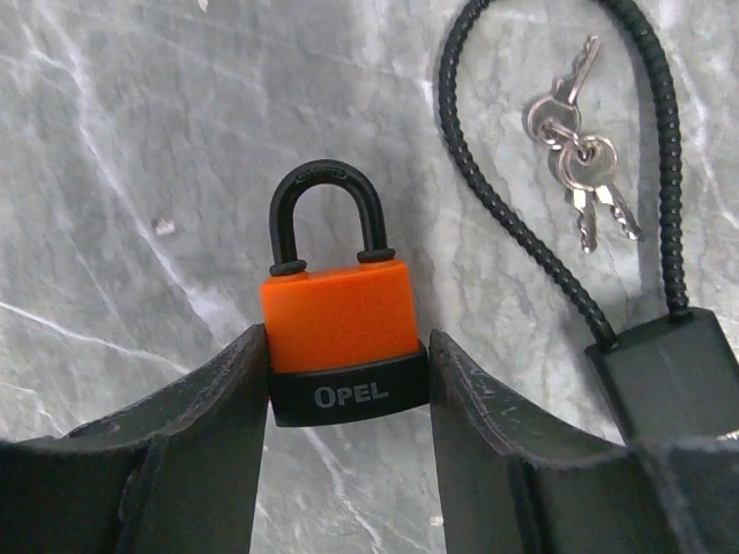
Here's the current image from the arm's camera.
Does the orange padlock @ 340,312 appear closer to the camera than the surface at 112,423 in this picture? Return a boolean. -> False
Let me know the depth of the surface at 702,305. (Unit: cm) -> Around 14 cm
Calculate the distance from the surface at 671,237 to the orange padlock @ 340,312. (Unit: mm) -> Around 92 mm
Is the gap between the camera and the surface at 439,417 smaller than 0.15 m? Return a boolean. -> True
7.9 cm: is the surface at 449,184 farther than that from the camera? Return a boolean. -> True
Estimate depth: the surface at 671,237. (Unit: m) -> Around 0.13 m
